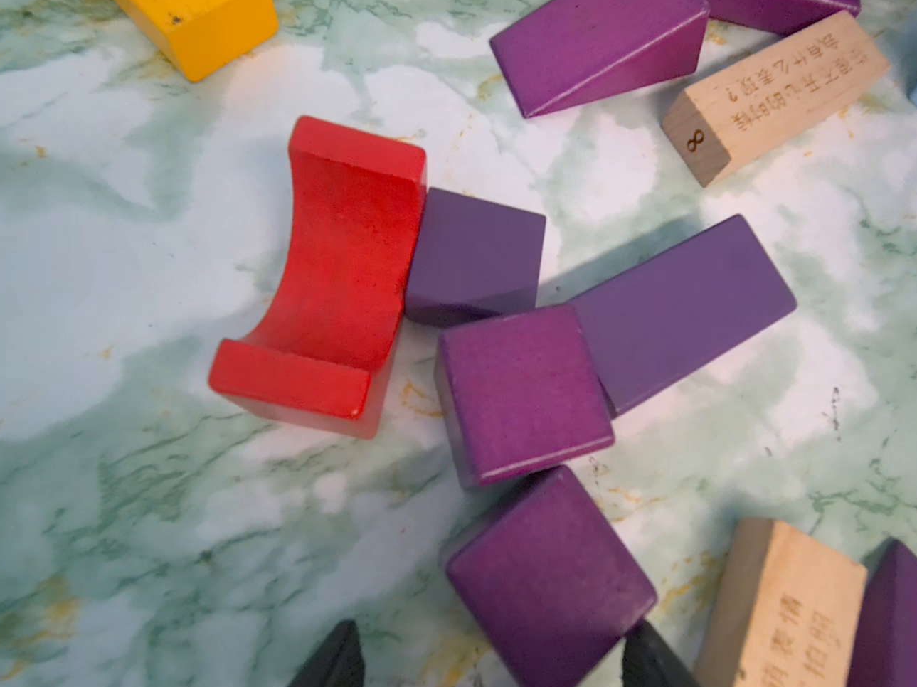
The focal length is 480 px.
To tow the purple cube at (553, 586) over to the red block at (306, 370), which way should the robot drag it, right or left? Answer: left
If the image is covered over from the top downward, is the purple cube at (553, 586) hidden before the red block at (306, 370)? Answer: no
If y coordinates were measured upward from the bottom edge of the photo, which of the purple cube at (553, 586) or the red block at (306, 370) would have the larger y? Answer: the red block
If arms enter from the left and right edges of the photo and the nearer arm always does the grasp, should the left arm take the red block at (306, 370)? Answer: yes
